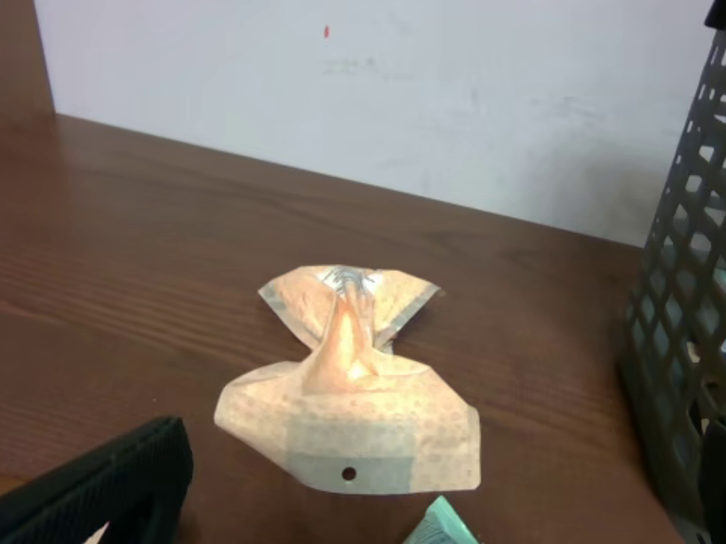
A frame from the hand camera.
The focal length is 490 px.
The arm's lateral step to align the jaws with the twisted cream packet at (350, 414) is 0.037 metres left.
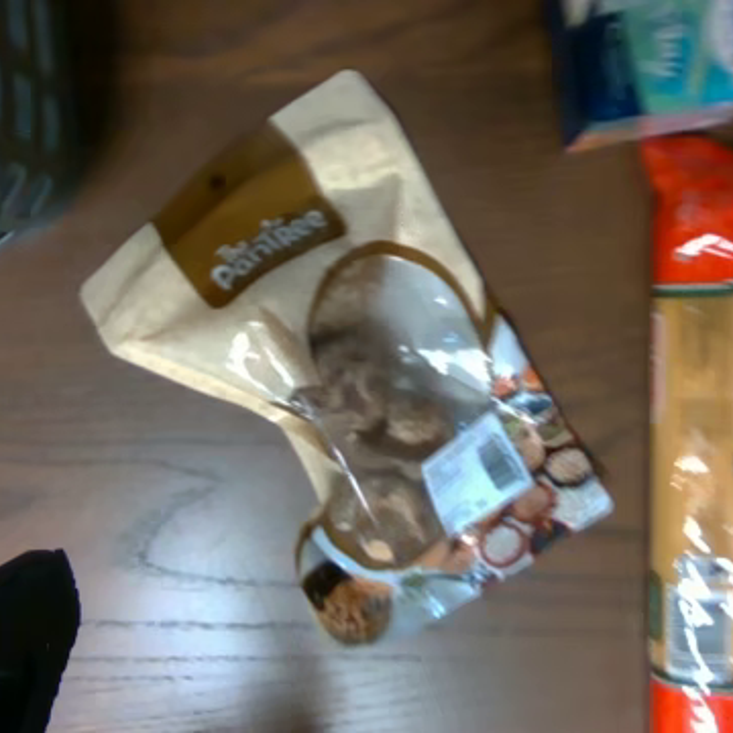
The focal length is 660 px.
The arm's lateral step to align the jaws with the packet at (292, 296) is 0.050 metres left.
